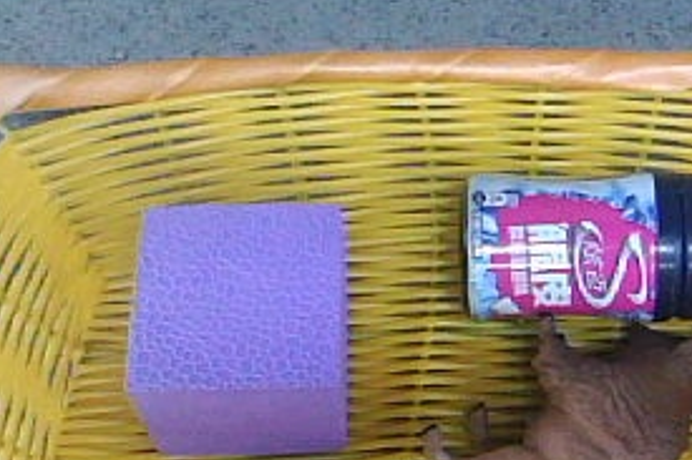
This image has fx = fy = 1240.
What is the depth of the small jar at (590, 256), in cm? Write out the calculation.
Physical span ≈ 4.3 cm
Endpoints: (590, 179), (590, 315)
Span in the image = 315 − 179 = 136 px
Distance = focal length × physical span / span in the image = 1240 × 4.3 / 136 = 39.2 cm
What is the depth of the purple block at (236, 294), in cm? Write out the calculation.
Physical span ≈ 7.7 cm
Endpoints: (236, 204), (236, 453)
Span in the image = 453 − 204 = 249 px
Distance = focal length × physical span / span in the image = 1240 × 7.7 / 249 = 38.3 cm
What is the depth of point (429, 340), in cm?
41.9
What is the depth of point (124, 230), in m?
0.43
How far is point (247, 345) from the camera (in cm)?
35.4
